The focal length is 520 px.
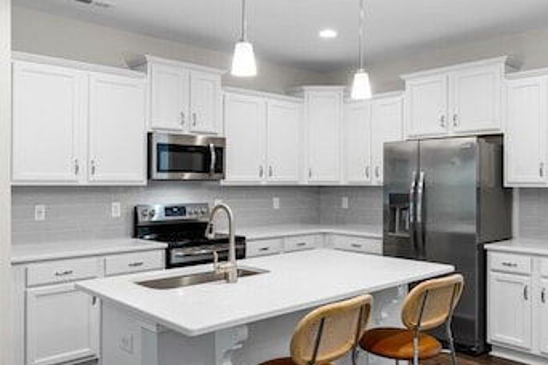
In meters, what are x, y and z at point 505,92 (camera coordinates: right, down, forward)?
(1.94, -0.76, 4.26)

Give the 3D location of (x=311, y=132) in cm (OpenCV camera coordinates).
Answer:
(42, -55, 567)

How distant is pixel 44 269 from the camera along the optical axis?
11.8 ft

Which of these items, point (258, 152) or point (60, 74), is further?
point (258, 152)

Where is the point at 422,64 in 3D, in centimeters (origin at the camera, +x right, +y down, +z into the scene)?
(156, -124, 538)

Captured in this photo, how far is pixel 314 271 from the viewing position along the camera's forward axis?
9.36 feet

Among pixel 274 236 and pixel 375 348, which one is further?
pixel 274 236

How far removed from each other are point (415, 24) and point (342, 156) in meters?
1.72

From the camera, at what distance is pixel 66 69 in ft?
13.0

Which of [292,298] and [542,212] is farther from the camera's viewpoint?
[542,212]

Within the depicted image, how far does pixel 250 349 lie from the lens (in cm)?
245

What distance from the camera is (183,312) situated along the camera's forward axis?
197 cm

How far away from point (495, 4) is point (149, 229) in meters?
3.36

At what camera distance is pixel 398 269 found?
2.88 meters

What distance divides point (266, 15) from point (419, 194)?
1.97 m

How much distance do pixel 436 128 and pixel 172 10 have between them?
100.0 inches

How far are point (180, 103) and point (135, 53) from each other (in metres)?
0.61

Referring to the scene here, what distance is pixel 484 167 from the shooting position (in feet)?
13.7

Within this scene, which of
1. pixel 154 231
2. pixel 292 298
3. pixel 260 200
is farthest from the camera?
pixel 260 200

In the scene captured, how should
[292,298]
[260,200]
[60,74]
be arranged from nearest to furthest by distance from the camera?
[292,298]
[60,74]
[260,200]

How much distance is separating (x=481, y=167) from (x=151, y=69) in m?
2.86

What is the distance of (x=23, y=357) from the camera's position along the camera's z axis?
11.6 ft

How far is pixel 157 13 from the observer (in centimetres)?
413
